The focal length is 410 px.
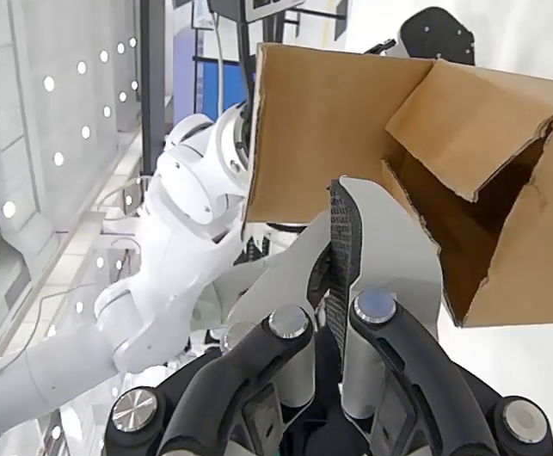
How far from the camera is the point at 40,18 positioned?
4.93 m

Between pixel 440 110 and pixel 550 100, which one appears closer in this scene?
pixel 550 100

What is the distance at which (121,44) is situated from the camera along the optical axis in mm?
6200

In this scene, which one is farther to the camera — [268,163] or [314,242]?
[268,163]

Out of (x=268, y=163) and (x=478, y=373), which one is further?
(x=478, y=373)

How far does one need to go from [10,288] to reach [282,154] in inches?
221.34

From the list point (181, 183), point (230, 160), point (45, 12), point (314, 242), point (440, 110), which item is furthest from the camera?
point (45, 12)

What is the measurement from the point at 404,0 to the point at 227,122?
224 millimetres

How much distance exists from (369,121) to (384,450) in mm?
145

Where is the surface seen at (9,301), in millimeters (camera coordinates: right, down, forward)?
(-2881, 802, 4964)

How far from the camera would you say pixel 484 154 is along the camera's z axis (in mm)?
122

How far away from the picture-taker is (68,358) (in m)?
0.56

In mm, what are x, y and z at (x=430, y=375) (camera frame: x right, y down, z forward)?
(25, 25, 68)

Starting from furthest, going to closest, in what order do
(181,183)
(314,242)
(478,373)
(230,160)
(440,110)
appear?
(181,183) → (230,160) → (478,373) → (440,110) → (314,242)

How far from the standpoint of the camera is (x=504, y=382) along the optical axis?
0.24 meters

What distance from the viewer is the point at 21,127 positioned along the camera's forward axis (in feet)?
16.21

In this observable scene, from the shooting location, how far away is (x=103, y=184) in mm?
6140

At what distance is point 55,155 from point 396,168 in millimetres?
5991

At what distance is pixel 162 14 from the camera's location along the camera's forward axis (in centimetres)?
143.0

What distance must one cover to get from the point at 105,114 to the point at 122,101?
0.31 metres

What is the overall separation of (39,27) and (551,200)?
5995mm

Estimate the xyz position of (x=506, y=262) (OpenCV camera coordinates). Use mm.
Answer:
(76, 13, 131)

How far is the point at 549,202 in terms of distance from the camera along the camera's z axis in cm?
11.8
